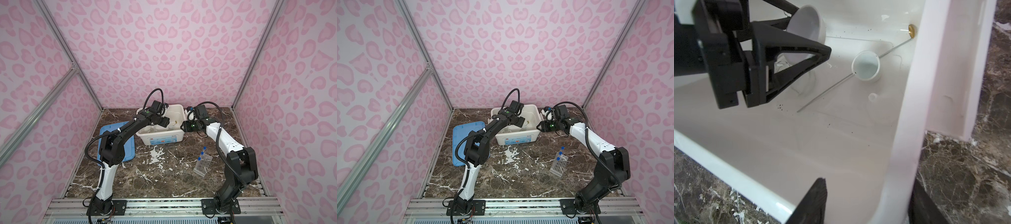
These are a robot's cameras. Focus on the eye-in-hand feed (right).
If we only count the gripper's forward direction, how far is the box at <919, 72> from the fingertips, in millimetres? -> About 19mm
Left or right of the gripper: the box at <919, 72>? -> Right
